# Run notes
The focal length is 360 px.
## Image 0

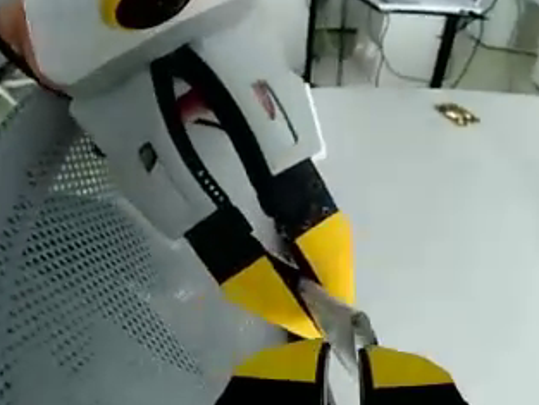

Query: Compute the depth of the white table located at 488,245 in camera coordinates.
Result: 0.320 meters
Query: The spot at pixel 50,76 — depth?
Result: 0.086 meters
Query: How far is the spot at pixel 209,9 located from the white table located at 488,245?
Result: 0.345 meters
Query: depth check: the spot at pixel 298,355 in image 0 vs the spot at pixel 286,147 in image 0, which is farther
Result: The spot at pixel 286,147 in image 0
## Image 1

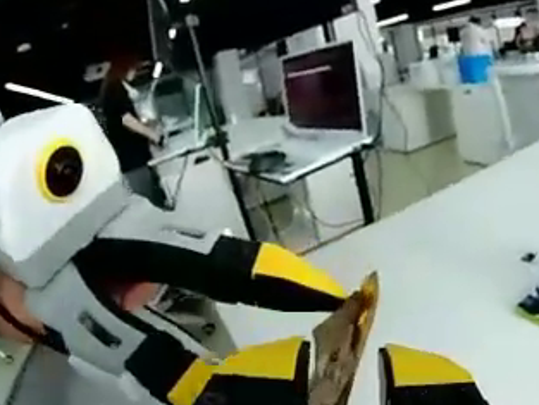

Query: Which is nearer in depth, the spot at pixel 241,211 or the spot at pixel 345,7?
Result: The spot at pixel 345,7
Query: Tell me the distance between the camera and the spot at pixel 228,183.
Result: 1.921 meters
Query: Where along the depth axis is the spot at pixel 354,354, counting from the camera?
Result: 0.122 meters
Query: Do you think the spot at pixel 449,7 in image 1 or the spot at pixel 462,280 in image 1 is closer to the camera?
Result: The spot at pixel 462,280 in image 1
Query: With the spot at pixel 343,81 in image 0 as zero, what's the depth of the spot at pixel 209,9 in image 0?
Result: -1.905 meters
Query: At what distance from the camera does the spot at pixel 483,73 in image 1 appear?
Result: 2.474 meters
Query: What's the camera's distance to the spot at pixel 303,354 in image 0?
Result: 0.101 meters
